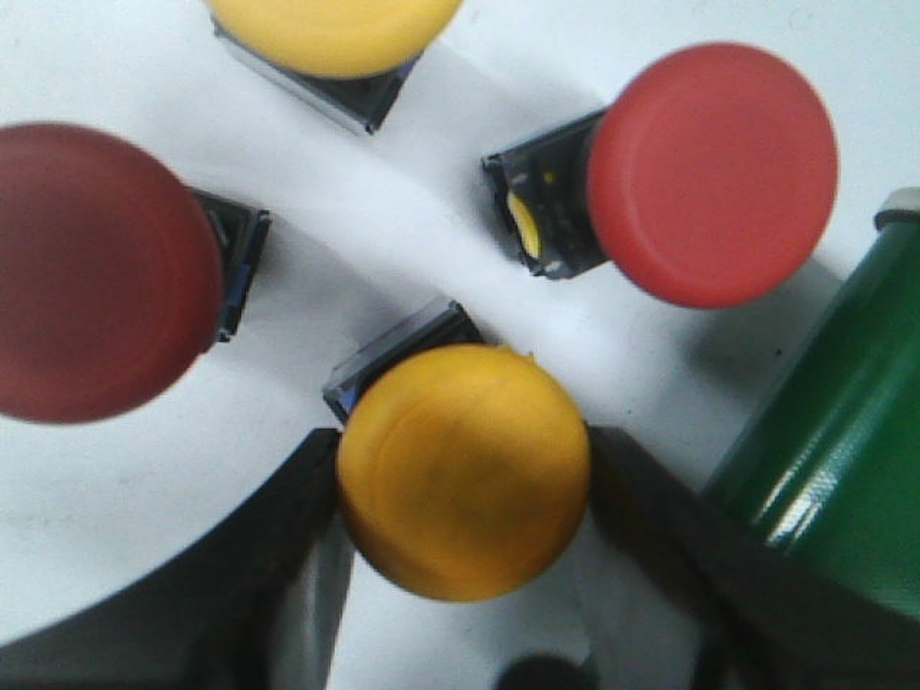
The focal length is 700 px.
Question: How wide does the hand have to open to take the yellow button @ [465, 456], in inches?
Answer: 1.5 inches

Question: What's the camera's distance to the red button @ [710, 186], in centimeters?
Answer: 10.2 centimeters

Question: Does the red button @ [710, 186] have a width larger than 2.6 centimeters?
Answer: yep

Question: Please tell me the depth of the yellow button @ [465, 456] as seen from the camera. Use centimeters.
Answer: 10.3 centimeters

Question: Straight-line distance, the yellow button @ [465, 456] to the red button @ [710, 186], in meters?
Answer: 0.053 meters

